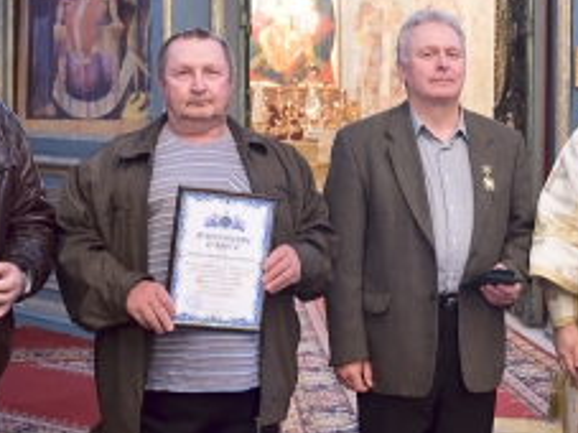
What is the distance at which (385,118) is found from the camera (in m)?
3.83

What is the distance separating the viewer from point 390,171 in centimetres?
380

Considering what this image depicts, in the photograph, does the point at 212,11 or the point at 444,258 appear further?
the point at 212,11

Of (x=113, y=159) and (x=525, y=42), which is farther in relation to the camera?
(x=525, y=42)

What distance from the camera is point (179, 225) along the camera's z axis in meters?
3.38

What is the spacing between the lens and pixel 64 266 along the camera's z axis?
11.7 ft

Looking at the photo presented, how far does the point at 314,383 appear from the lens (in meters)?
7.06

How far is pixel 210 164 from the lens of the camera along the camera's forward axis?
3614 millimetres

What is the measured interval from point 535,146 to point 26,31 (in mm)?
4077

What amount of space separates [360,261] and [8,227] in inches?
41.1

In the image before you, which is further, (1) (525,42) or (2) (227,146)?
(1) (525,42)

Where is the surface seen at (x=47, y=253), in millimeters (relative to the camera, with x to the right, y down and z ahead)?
(-657, 103, 3470)

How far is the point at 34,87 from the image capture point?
31.9ft

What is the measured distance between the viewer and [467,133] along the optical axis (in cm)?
387

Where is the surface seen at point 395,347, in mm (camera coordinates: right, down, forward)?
(328, 403, 3741)

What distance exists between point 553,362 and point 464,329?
3.84 m

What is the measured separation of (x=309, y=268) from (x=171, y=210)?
16.8 inches

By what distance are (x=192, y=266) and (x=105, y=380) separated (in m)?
0.48

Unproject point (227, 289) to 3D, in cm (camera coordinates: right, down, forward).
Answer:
(-17, 20, 342)

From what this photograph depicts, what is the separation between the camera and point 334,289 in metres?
3.79

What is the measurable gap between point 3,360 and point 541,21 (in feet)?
18.7
